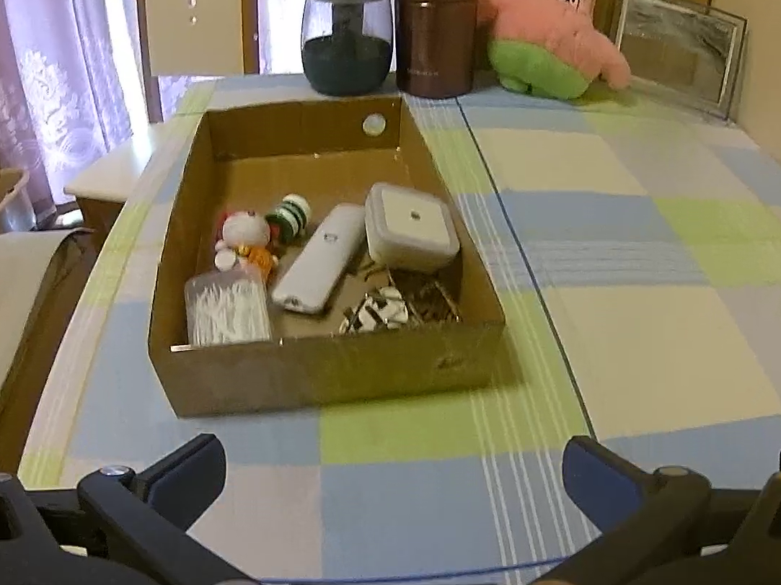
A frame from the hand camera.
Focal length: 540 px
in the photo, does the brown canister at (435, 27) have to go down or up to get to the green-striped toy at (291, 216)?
down
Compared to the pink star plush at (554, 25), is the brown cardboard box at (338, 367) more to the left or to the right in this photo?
left
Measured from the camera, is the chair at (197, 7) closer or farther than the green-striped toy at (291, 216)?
farther
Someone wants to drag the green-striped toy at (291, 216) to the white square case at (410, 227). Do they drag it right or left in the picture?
right
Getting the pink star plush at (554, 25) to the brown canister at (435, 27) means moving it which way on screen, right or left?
left
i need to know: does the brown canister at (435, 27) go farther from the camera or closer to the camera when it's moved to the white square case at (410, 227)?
closer
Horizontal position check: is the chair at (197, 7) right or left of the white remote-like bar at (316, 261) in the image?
left
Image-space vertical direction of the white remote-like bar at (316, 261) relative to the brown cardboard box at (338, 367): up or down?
up
